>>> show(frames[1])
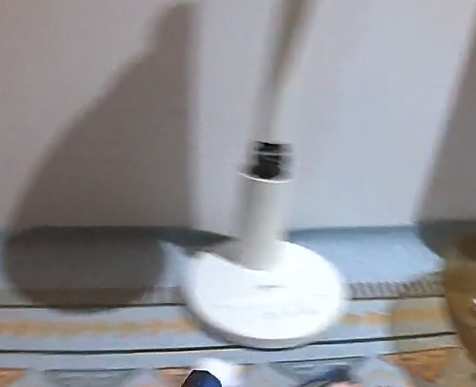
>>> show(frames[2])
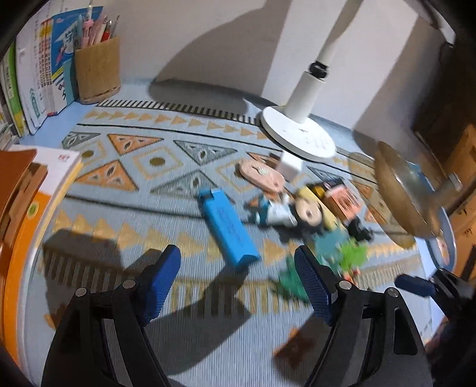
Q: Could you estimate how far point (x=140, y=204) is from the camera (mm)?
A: The distance between the lens and point (x=140, y=204) is 157mm.
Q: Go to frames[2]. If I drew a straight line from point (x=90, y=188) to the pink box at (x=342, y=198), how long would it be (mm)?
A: Taking depth into account, point (x=90, y=188) and the pink box at (x=342, y=198) are 306mm apart.
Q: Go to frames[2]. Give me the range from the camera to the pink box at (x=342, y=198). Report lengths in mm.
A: The picture puts the pink box at (x=342, y=198) at a depth of 218mm.
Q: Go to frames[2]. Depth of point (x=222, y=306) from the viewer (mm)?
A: Along the camera's viewing axis, point (x=222, y=306) is 126mm out.
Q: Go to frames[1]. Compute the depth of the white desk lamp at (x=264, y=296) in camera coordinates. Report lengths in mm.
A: The depth at the white desk lamp at (x=264, y=296) is 416mm.
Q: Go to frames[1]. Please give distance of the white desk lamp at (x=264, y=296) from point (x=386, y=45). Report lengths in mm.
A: The distance of the white desk lamp at (x=264, y=296) from point (x=386, y=45) is about 284mm.
